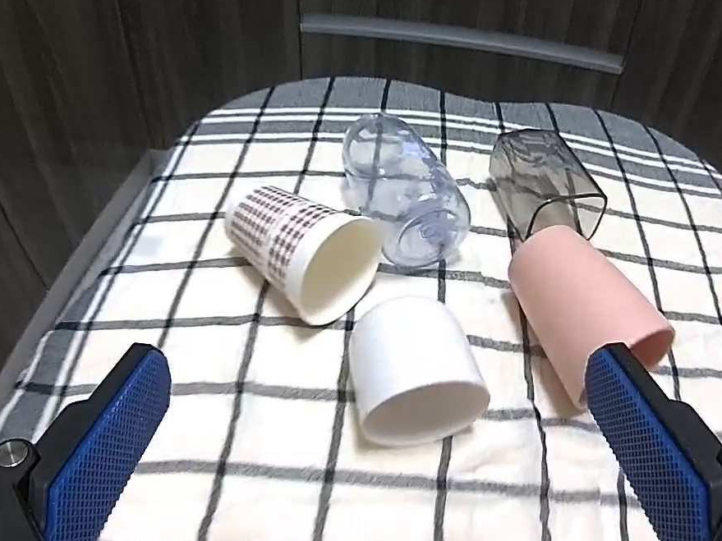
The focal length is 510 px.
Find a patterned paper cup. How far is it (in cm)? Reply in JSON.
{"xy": [317, 253], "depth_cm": 28.8}
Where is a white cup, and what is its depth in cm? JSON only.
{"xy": [417, 382], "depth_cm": 22.3}
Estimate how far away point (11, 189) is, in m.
0.66
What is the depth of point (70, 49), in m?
0.75
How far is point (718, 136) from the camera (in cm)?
86.4
